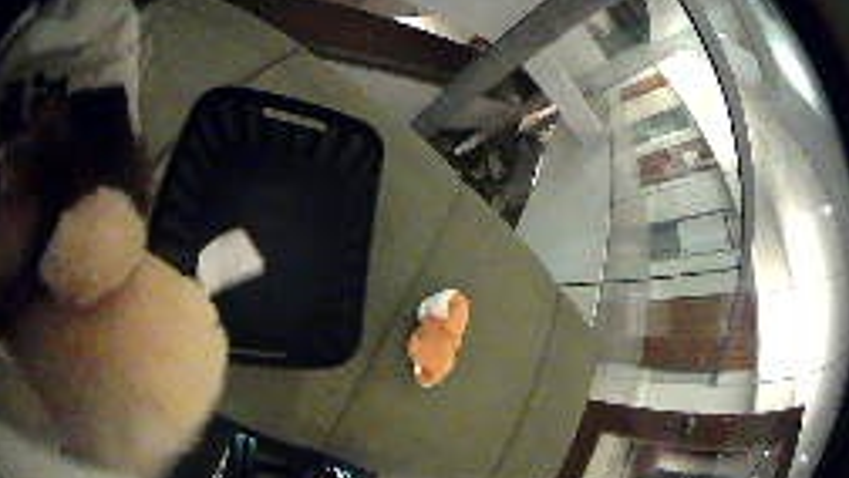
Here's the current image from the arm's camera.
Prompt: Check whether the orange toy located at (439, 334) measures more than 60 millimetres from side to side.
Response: Yep

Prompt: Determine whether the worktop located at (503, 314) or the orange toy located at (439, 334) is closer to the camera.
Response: The orange toy

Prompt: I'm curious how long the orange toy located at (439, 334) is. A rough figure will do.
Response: 215 millimetres

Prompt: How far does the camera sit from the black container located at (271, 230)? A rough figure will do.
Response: 420 millimetres

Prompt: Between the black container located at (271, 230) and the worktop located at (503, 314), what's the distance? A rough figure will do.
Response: 627 millimetres

